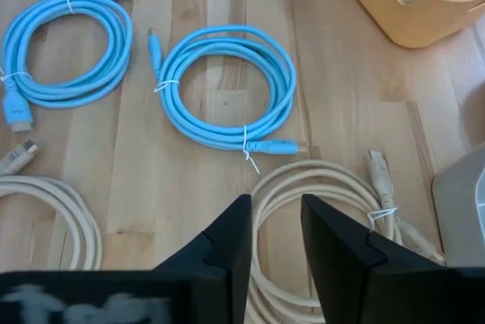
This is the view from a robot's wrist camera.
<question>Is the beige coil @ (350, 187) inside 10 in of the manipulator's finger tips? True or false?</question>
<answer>true</answer>
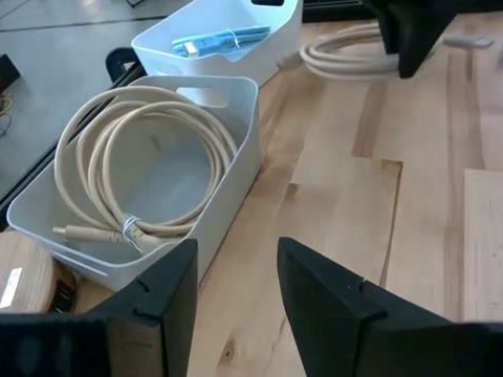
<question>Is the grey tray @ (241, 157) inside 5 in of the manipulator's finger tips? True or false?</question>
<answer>false</answer>
